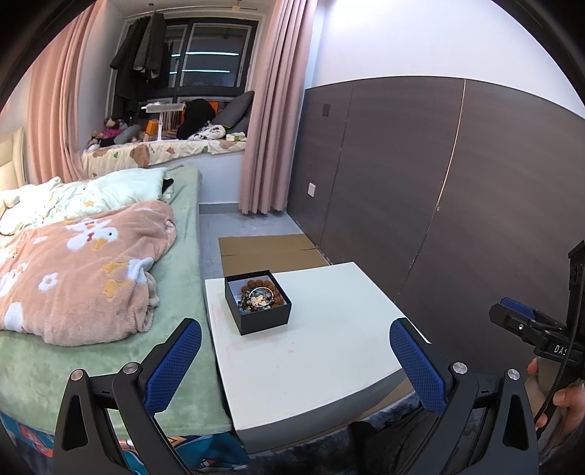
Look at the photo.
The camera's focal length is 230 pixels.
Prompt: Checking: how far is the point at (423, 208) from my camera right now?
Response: Approximately 0.778 m.

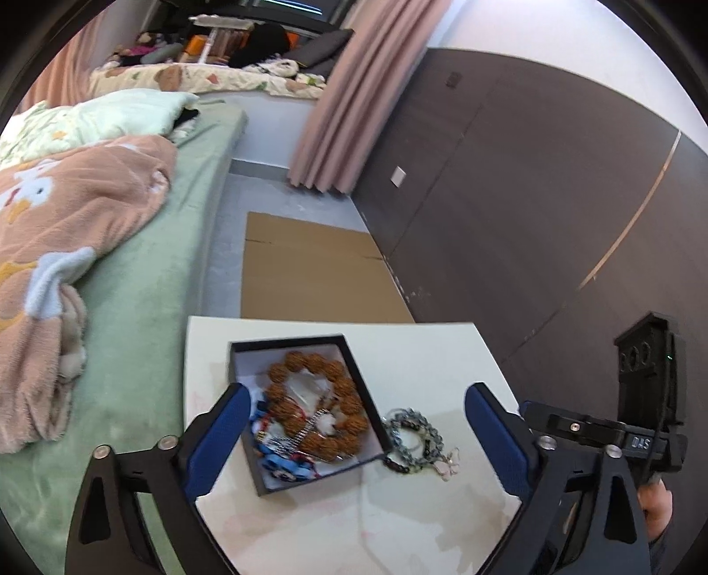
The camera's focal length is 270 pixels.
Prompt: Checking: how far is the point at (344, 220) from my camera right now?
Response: Approximately 1.493 m.

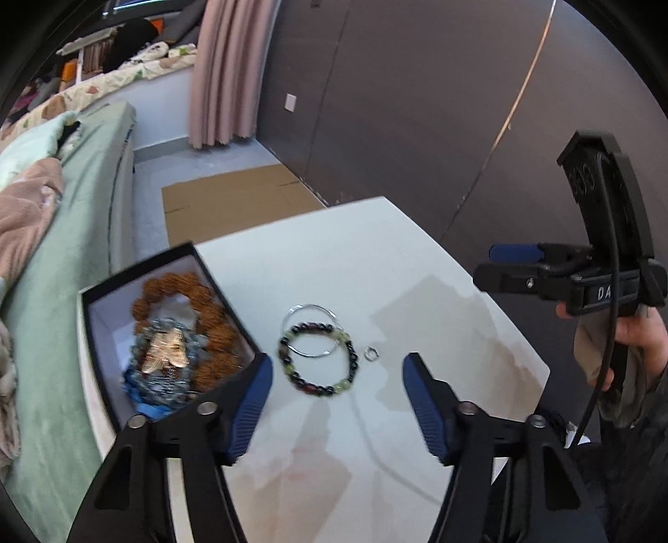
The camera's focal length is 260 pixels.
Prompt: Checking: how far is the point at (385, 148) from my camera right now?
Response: Approximately 0.739 m.

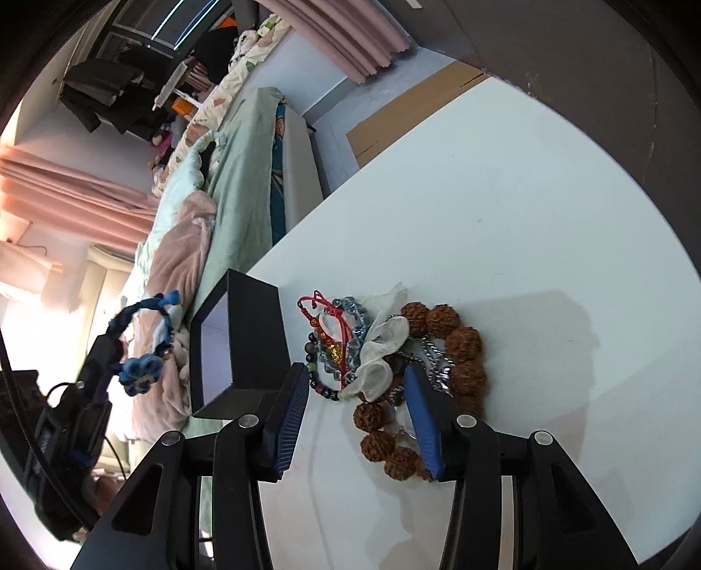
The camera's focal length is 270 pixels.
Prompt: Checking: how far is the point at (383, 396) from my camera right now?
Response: Approximately 0.137 m.

